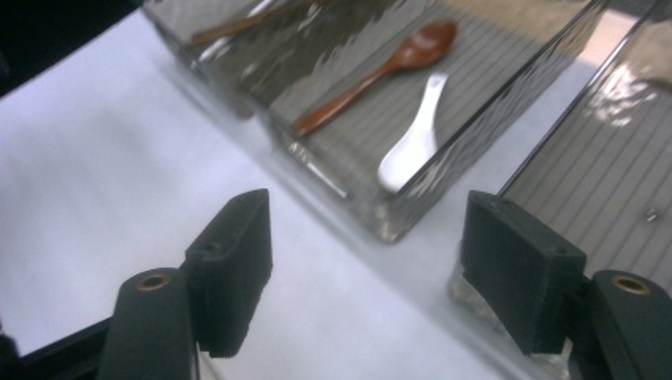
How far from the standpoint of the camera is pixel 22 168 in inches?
14.16

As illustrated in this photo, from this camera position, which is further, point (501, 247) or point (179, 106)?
point (179, 106)

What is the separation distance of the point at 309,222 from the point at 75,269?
20.7 centimetres

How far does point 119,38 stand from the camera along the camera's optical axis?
435 millimetres

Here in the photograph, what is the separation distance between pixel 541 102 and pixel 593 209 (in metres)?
0.099

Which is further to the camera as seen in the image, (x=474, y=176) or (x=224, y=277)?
(x=474, y=176)

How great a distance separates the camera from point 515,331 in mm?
78

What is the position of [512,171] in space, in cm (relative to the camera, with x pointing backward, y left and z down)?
(-26.1, -13.5, -1.5)

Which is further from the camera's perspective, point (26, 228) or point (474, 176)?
point (26, 228)

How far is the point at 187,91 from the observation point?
36.8cm

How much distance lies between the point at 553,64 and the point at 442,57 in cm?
9.7

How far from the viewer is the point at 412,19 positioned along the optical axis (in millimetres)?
351

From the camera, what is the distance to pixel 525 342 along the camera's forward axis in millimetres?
75

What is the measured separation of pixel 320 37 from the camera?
1.094ft

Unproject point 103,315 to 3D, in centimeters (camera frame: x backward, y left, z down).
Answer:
(-26.6, 18.0, 9.7)

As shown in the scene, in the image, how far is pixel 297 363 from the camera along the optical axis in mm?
227

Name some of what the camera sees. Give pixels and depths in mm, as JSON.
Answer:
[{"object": "white spoon", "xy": [412, 143], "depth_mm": 268}, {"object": "brown spoon", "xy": [373, 75], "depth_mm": 315}]

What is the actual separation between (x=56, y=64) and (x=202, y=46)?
220 millimetres
